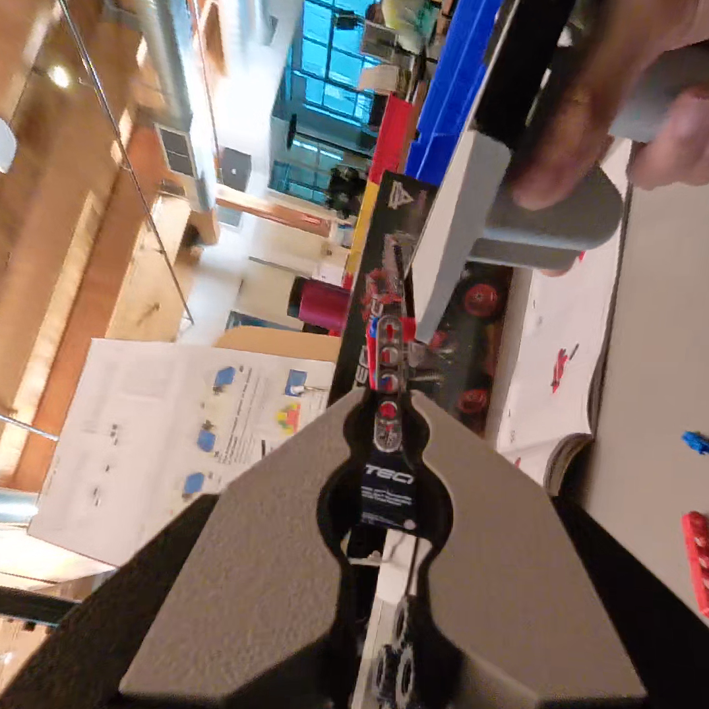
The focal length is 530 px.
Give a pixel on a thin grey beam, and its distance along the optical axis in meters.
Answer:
[389,353], 0.184 meters

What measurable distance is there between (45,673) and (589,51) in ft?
0.65

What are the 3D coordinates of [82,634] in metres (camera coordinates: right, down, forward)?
(-0.036, 0.038, 0.067)

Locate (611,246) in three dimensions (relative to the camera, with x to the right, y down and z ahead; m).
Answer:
(0.156, -0.059, 0.329)

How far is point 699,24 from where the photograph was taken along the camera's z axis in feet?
0.55

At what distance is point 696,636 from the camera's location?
6.3 centimetres

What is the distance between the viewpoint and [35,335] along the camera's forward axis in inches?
175.53

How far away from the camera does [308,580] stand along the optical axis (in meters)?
0.07

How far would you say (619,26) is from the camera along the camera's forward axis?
6.53 inches

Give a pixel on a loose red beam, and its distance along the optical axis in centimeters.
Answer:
(704, 562), 17.1 centimeters

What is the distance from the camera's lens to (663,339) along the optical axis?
24.8 centimetres

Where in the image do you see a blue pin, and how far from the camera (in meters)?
[699, 441], 0.193 meters

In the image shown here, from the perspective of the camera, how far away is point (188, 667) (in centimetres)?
6.2

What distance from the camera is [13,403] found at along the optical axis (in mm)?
4282

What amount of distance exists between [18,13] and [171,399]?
4.21 metres

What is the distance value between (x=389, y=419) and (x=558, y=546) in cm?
6.4
